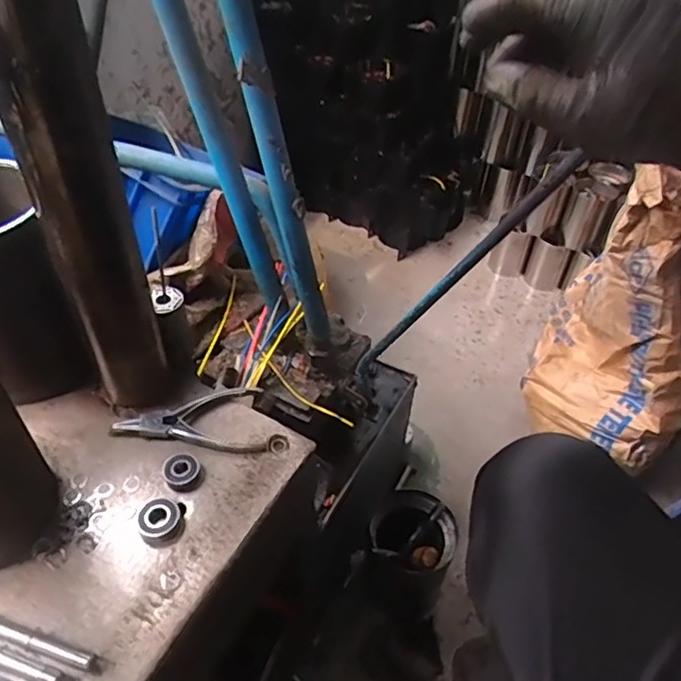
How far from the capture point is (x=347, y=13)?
54.94 inches

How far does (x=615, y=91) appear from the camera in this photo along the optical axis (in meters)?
0.293

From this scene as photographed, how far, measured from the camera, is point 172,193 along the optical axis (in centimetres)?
74.7

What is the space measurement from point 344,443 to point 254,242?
0.288 meters

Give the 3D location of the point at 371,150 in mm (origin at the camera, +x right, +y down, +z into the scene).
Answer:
(75, -453, 1390)

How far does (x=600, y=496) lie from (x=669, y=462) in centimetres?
64.8

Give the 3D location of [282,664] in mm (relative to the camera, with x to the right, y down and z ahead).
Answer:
(-78, 433, 781)

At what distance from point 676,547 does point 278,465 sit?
1.112 ft

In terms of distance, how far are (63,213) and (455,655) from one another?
2.450ft

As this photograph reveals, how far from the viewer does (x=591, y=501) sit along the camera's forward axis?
1.629ft

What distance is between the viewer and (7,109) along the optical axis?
357 mm

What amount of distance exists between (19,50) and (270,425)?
0.350m

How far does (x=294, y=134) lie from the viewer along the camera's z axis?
1.480m

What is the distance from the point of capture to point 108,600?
0.432m

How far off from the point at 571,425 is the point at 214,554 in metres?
0.699

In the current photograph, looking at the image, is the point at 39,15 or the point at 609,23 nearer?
the point at 609,23

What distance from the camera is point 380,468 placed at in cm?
100.1

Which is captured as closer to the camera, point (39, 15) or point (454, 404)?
point (39, 15)

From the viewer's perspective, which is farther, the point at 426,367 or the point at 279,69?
the point at 279,69

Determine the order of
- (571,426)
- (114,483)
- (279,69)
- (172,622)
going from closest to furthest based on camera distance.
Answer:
(172,622), (114,483), (571,426), (279,69)

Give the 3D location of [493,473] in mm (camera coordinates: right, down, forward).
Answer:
(135, 118, 516)

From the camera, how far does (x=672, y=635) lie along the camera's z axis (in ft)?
1.501

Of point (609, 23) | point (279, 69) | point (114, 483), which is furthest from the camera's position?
point (279, 69)
